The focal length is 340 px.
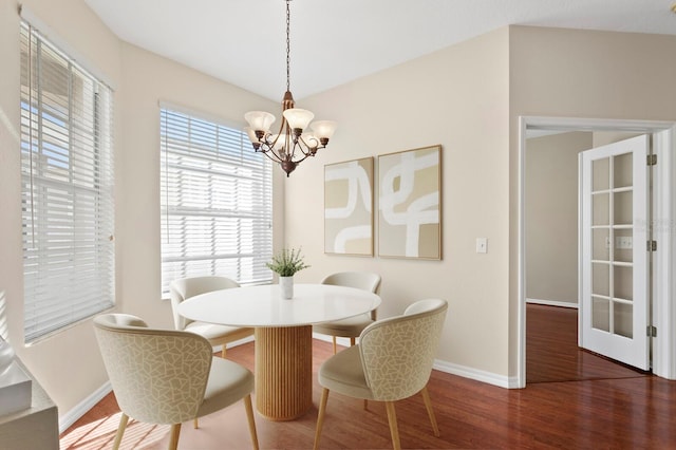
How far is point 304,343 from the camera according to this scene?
2188 millimetres

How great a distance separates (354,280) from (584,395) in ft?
6.23

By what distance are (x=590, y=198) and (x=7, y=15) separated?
15.1ft

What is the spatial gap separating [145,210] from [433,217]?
2.50m

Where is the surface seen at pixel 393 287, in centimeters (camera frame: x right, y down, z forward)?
(53, 60, 321)

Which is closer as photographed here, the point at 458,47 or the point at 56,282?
the point at 56,282

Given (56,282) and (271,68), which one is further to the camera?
(271,68)

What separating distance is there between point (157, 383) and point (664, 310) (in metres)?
3.59

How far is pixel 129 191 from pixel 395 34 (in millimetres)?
2525

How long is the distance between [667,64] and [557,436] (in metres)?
2.93

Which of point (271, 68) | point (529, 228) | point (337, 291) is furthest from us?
point (529, 228)

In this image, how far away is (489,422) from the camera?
2104 mm

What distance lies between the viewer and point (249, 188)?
382cm

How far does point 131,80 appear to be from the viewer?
2.79 m

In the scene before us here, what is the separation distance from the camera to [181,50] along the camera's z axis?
9.46ft

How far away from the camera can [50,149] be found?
2.02 metres

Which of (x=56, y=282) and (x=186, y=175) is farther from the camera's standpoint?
(x=186, y=175)

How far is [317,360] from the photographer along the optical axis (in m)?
3.14

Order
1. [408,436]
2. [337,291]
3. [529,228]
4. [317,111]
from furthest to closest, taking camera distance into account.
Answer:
[529,228]
[317,111]
[337,291]
[408,436]

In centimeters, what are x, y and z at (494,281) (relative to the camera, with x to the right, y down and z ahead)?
(123, 44, 263)

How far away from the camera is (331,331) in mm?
2561

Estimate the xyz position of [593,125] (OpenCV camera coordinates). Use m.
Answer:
(1.99, -0.78, 2.61)

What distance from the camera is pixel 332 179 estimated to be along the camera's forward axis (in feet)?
12.0
